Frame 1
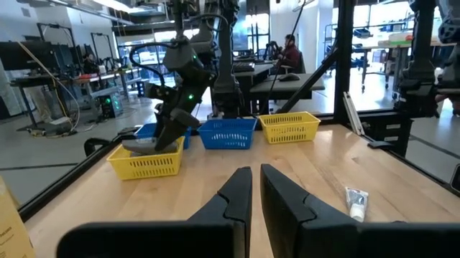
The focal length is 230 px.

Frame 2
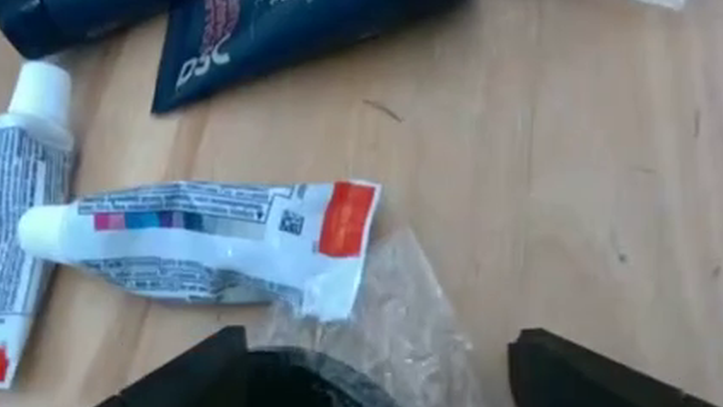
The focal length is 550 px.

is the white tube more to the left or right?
left

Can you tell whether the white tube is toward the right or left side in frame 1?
right

